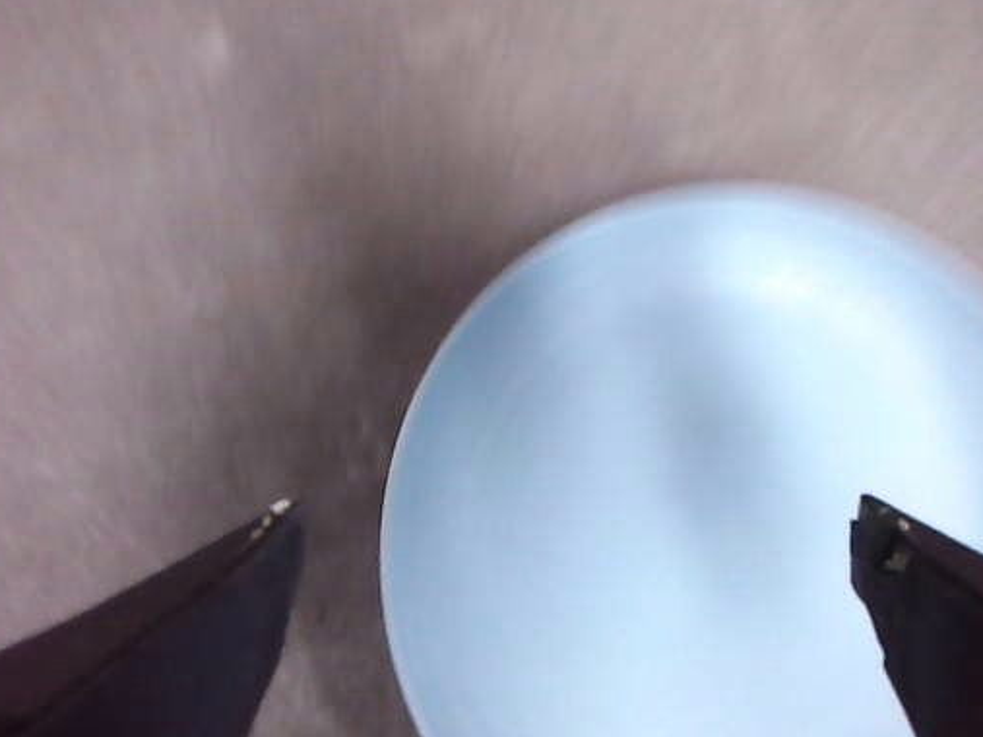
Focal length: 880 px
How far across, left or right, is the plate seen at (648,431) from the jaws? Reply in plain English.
2.1 cm to the right to line up with the plate.
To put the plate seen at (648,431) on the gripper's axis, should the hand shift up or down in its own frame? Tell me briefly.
The gripper should go down.
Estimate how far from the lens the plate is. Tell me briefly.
Depth: 26.0 cm.
